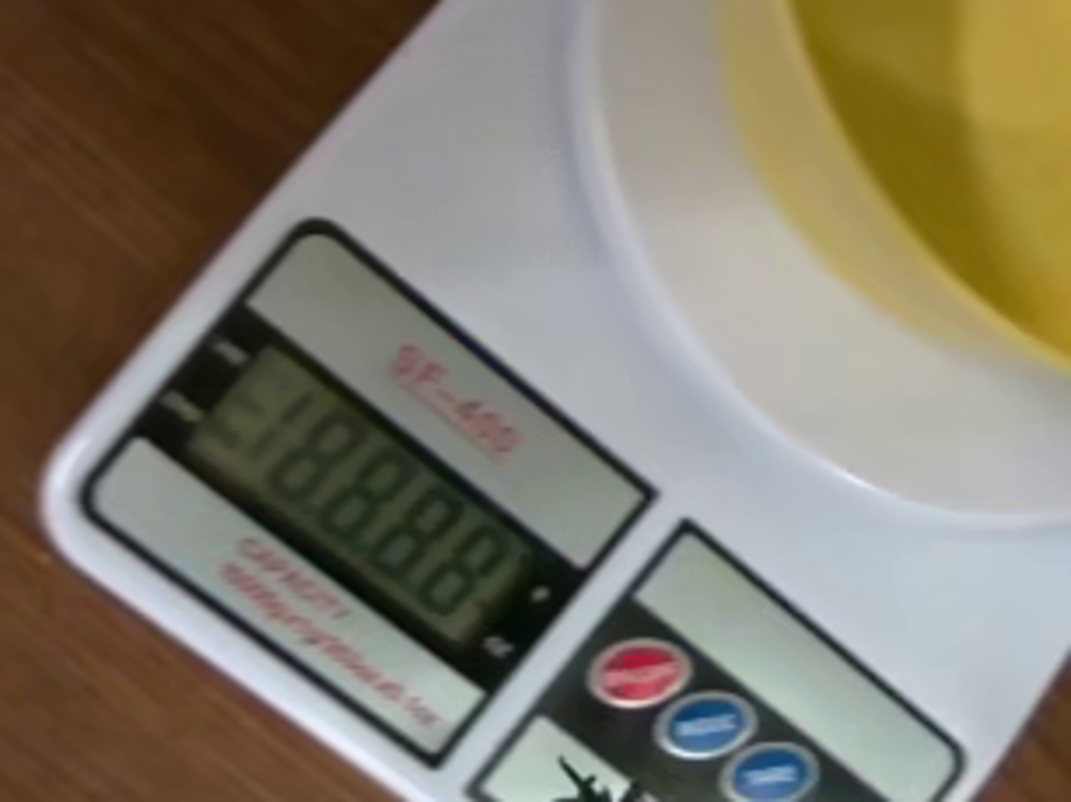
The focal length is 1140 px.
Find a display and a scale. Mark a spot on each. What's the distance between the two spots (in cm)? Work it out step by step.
Display: at (285, 443), depth ≈ 16.9 cm
Scale: at (533, 478), depth ≈ 17.7 cm
Offset in the image plane ≈ 3.7 cm
Depth offset = 17.7 − 16.9 = 0.8 cm
Straight-line distance = √(offset in the image plane² + depth offset²) = √(3.7² + 0.8²) = 3.8 cm
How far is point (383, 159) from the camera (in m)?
0.170
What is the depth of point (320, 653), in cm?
17.3
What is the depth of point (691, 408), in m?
0.182
